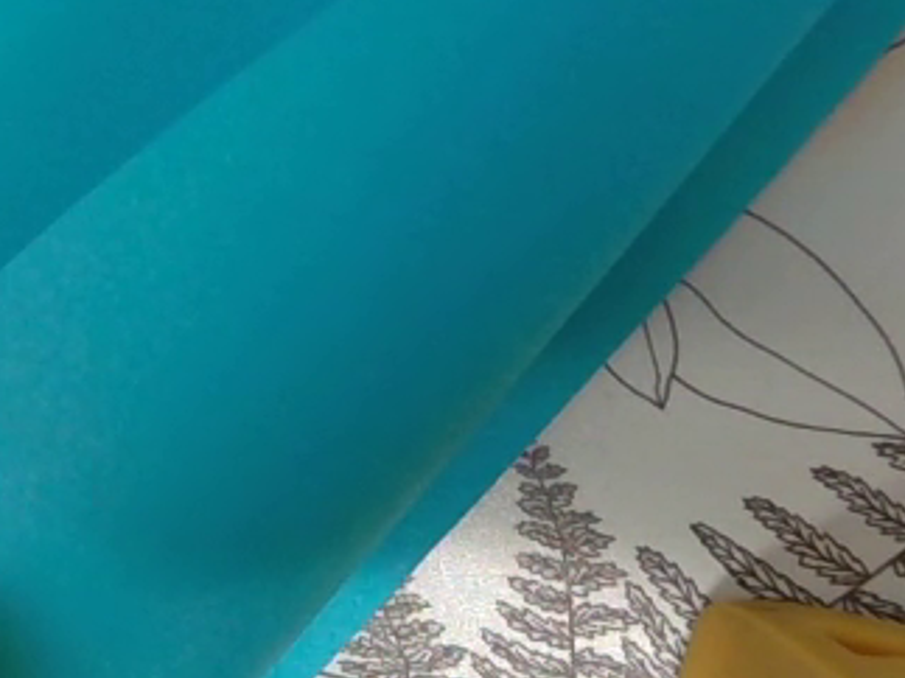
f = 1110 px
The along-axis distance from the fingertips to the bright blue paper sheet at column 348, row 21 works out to 1.1 centimetres.
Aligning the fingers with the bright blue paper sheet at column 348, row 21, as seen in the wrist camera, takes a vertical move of 5.0 centimetres up.
